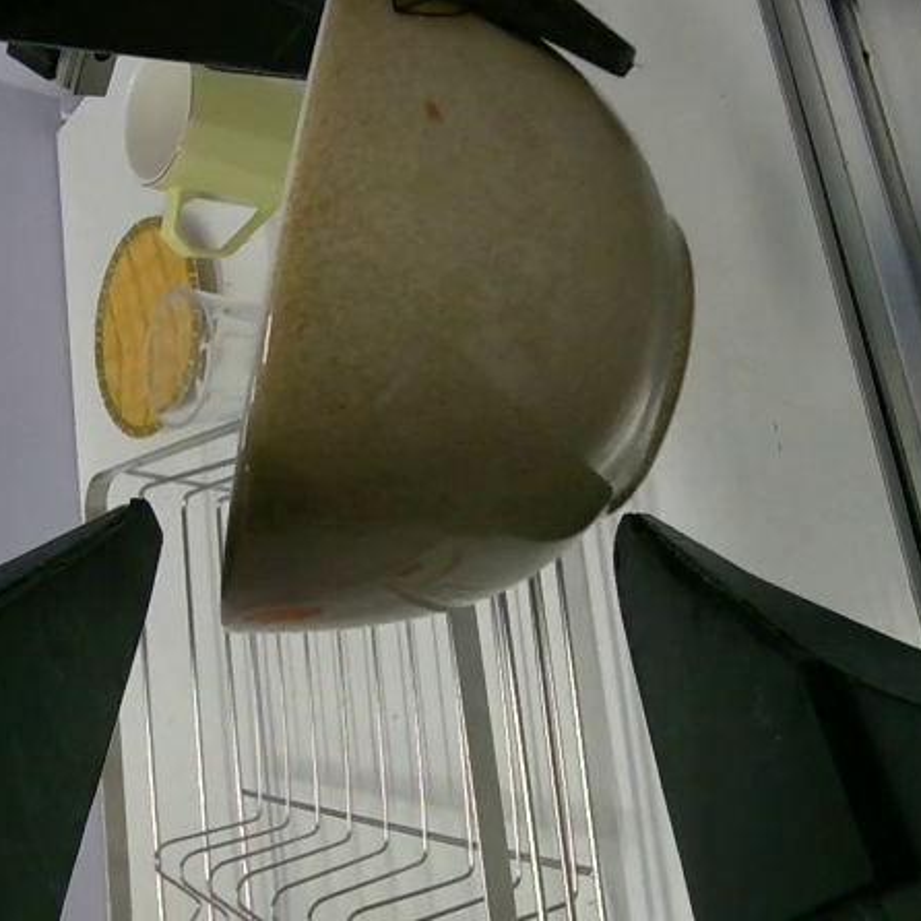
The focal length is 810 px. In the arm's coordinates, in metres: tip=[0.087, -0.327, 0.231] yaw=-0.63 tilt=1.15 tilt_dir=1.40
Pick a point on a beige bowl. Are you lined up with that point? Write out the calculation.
Beige bowl: at (463, 302)
Where the gripper would land if lowered straight down: (817, 514)
Gap right in the picture ≈ 0.044 m (measured parallel to the ground, though from here the point appears left of the landing spot)
Gap up in the picture ≈ 0.030 m
Picture right, in the arm's axes = (cos(yaw), sin(yaw)) = (cos(-0.63), sin(-0.63)) = (0.808, -0.589)
Picture up, in the arm's axes = (-sin(yaw), cos(yaw)) = (0.589, 0.808)
Move = gap right × picture right + gap up × picture up = 0.044 × (0.808, -0.589) + 0.030 × (0.589, 0.808) = (0.053, -0.002) m
New position = tip + move = (0.087, -0.327) + (0.053, -0.002) = (0.140, -0.329) m
Length of the move = √(0.053² + (-0.002)²) = 0.053 m
Lined up (within 0.02 m)? 0.053 ≥ 0.02, so no
